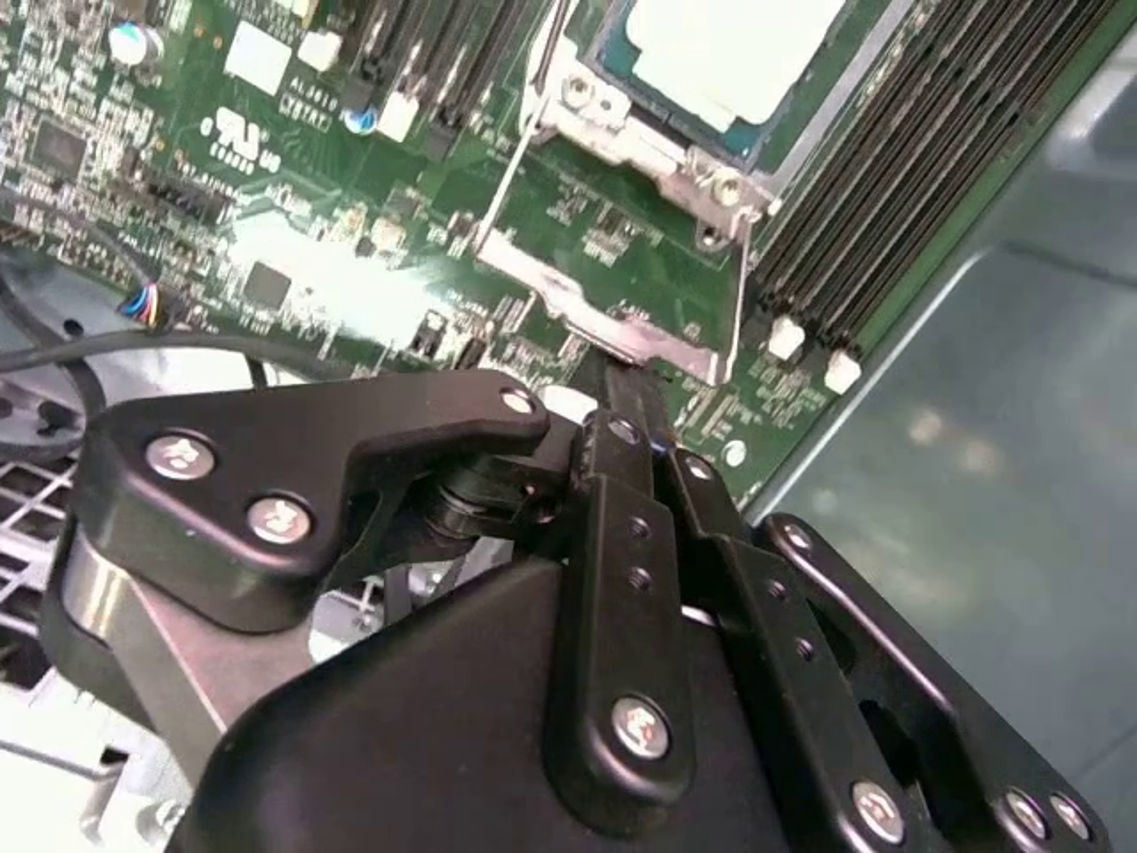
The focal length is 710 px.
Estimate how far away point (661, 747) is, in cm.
6.2
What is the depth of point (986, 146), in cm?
18.9
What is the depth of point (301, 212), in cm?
19.0
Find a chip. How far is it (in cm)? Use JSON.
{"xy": [57, 150], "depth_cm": 18.0}
